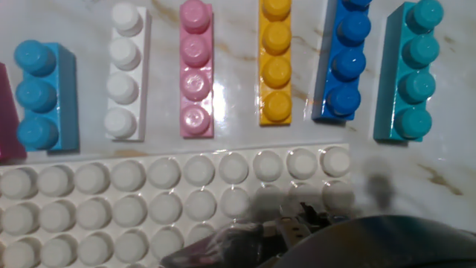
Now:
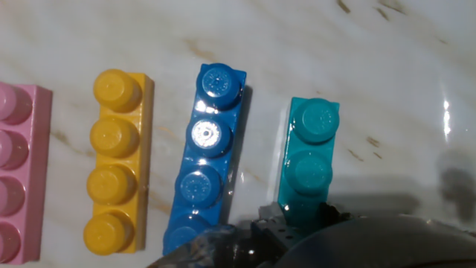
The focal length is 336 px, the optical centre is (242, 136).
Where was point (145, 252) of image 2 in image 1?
[290, 128]
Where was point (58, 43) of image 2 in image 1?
out of view
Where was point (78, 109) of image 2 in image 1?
[232, 27]
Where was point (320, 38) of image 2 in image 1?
out of view
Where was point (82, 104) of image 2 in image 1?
[235, 23]
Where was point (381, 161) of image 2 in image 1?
[453, 54]
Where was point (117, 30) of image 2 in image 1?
out of view
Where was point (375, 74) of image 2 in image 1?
out of view
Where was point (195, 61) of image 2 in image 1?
out of view
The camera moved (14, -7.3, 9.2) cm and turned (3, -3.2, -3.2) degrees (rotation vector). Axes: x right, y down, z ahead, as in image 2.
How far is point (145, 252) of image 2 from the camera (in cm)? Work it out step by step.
Same point in image 1: (290, 128)
Lens distortion: small
With the camera's turn undone = (290, 128) rotated by (-3, 3.2, 3.2) degrees = (309, 149)
Disparity in x = 309 - 145 = 164 px
Pixels from centre = 309 - 242 = 67 px
Depth = (focal length * move right - pixels from centre * move ahead) / disparity = (336 * 14 - 67 * 9.2) / 164 = (4704 - 616.4) / 164 = 4087.6 / 164 = 24.9 cm
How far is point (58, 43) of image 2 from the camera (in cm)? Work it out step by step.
Same point in image 1: out of view, so can't triangulate
Depth: about 26.4 cm
